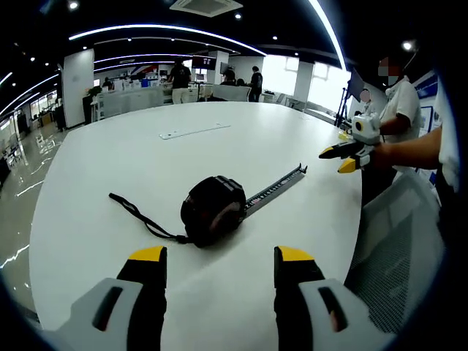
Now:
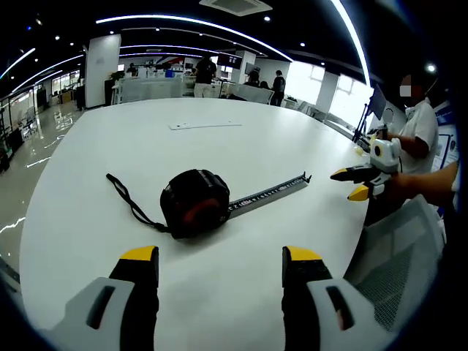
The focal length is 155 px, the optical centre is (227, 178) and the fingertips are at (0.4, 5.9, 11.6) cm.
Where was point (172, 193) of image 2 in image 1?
[193, 203]
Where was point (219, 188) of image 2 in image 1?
[238, 191]
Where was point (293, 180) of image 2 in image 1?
[292, 173]
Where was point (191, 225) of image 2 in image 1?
[216, 232]
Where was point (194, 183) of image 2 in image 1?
[215, 190]
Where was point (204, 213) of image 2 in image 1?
[226, 218]
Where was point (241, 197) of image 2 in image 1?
[250, 196]
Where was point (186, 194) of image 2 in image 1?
[209, 202]
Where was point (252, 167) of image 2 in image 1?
[251, 166]
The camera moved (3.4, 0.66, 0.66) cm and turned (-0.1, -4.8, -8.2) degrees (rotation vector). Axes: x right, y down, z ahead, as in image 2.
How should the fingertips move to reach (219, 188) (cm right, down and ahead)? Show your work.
Match in image 1: (238, 191)
Lens distortion: small
Without the rotation = (238, 191) rotated by (0.1, 4.8, 8.2) degrees = (249, 193)
Parallax in x = 249 - 219 = 30 px
Pixels from centre = 249 - 227 = 22 px
Depth = (focal length * move right - pixels from centre * move ahead) / parallax = (155 * 3.4 - 22 * 0.66) / 30 = (527 - 14.52) / 30 = 512.48 / 30 = 17.1 cm
Right of the camera = (x - centre x) * depth / focal length = (219 - 227) * 17.1 / 155 = -0.9 cm
Down from the camera = (y - centre y) * depth / focal length = (188 - 178) * 17.1 / 155 = 1.1 cm
From the fingertips = (right, down, depth) - fingertips = (-0.9, 1.1, 17.1) - (0.4, 5.9, 11.6) = (-1.3, -4.8, 5.5) cm
If I closed now, would that point be between the fingertips? no
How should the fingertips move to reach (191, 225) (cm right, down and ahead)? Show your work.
Match in image 1: (216, 232)
Lens distortion: small
Without the rotation = (216, 232) rotated by (0.1, 4.8, 8.2) degrees = (221, 230)
Parallax in x = 221 - 191 = 30 px
Pixels from centre = 221 - 227 = -6 px
Depth = (focal length * move right - pixels from centre * move ahead) / parallax = (155 * 3.4 - (-6) * 0.66) / 30 = (527 - (-3.96)) / 30 = 530.96 / 30 = 17.7 cm
Right of the camera: about -4.3 cm
Down from the camera: about 5.6 cm
From the fingertips = (right, down, depth) - fingertips = (-4.3, 5.6, 17.7) - (0.4, 5.9, 11.6) = (-4.7, -0.3, 6.1) cm
If I closed now, would that point be between the fingertips? no
